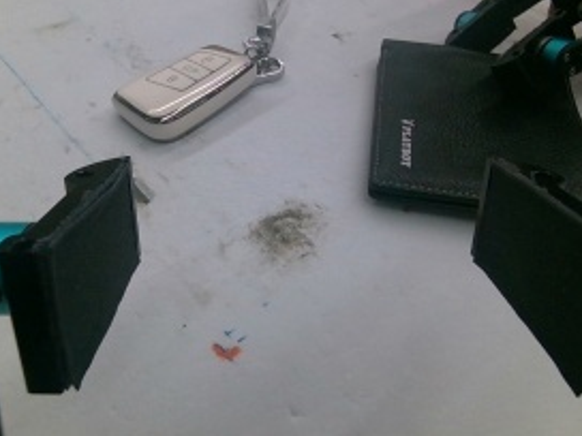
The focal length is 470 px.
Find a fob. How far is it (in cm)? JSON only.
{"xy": [165, 103], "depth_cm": 21.4}
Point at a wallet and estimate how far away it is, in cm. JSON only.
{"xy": [452, 120], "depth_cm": 21.6}
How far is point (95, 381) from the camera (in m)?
0.145
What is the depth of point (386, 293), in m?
0.169
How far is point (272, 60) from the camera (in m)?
0.261
